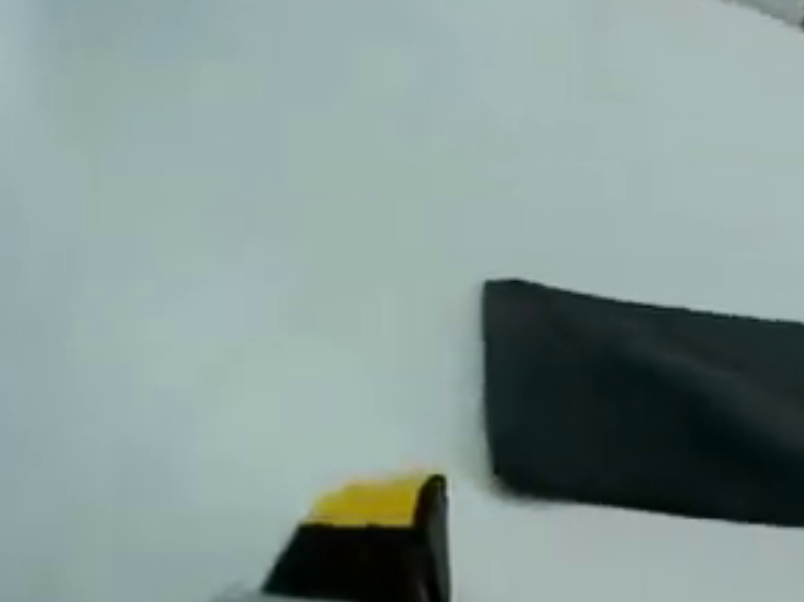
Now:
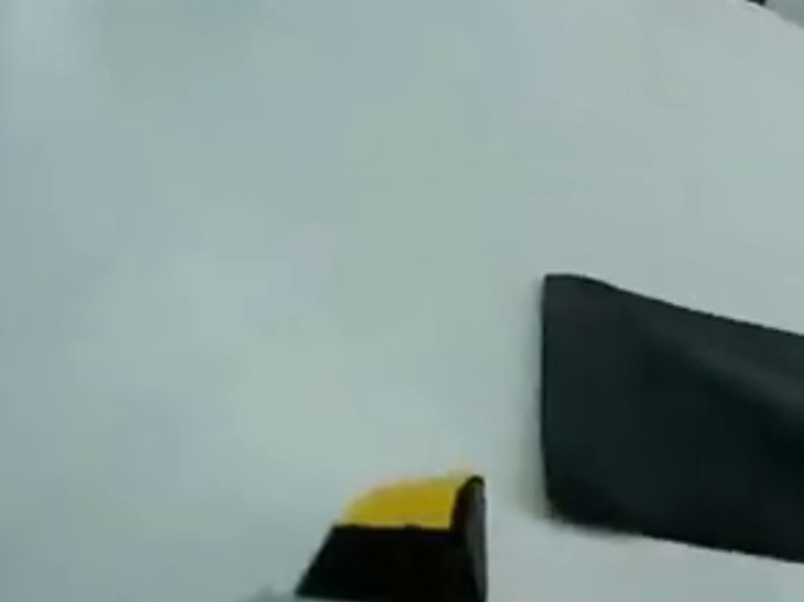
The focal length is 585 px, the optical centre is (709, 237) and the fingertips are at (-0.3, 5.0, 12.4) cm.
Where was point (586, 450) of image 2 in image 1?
[529, 433]
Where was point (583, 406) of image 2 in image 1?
[524, 395]
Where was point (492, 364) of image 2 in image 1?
[443, 364]
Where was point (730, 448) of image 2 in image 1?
[661, 423]
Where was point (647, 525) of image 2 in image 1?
[598, 495]
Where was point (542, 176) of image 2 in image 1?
[481, 187]
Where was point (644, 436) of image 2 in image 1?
[581, 418]
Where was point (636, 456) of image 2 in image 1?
[581, 437]
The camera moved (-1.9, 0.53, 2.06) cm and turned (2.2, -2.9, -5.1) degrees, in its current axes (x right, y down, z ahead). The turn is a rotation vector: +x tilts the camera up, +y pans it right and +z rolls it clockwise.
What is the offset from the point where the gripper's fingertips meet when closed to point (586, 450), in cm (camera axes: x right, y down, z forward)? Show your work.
Match in image 1: (529, 433)
Lens distortion: too large to triangulate
Depth ≈ 14.2 cm
Right of the camera ≈ -3.2 cm
Down from the camera ≈ 5.5 cm
From the fingertips = (right, down, depth) - fingertips = (-3.2, 5.5, 14.2) - (-0.3, 5.0, 12.4) = (-2.9, 0.5, 1.8) cm
Is that point where the fingertips would close? no
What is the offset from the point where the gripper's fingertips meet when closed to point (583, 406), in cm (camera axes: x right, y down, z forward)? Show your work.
Match in image 1: (524, 395)
Lens distortion: too large to triangulate
Depth ≈ 15.4 cm
Right of the camera ≈ -3.5 cm
Down from the camera ≈ 4.6 cm
From the fingertips = (right, down, depth) - fingertips = (-3.5, 4.6, 15.4) - (-0.3, 5.0, 12.4) = (-3.2, -0.4, 3.0) cm
Is that point where the fingertips would close? no
